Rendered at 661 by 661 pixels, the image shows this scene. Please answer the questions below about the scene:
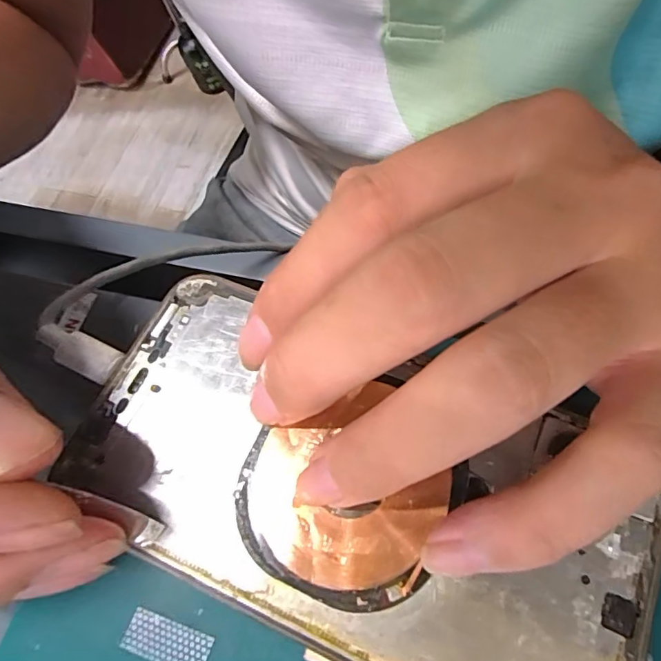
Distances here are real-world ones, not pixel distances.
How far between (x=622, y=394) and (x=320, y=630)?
8.0 cm

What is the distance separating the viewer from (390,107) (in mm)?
251

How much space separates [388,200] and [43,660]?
0.426 feet

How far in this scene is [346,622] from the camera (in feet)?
0.349

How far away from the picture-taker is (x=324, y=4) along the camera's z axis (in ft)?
0.721

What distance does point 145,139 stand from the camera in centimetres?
123.0

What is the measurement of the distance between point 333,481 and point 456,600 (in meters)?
0.038

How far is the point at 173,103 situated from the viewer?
123.9cm

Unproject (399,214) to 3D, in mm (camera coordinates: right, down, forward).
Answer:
(16, -25, 99)

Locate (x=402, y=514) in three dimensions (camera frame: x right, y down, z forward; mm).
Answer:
(18, 42, 111)

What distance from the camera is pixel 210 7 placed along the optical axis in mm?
228

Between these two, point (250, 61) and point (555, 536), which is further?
point (250, 61)

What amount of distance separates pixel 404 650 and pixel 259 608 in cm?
3.3

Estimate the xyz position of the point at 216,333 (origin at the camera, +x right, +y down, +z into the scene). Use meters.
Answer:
(-0.029, 0.000, 0.140)

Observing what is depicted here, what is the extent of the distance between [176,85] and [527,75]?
123.8 cm

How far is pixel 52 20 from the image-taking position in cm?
30.2

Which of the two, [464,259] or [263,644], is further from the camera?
[263,644]

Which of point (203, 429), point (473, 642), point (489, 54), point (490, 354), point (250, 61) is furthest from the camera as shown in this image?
point (250, 61)

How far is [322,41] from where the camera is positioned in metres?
0.236

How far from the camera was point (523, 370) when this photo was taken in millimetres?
77

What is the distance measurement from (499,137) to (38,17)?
1.009ft

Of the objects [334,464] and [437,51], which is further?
[437,51]

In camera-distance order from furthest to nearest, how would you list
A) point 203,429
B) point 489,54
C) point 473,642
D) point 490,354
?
1. point 489,54
2. point 203,429
3. point 473,642
4. point 490,354
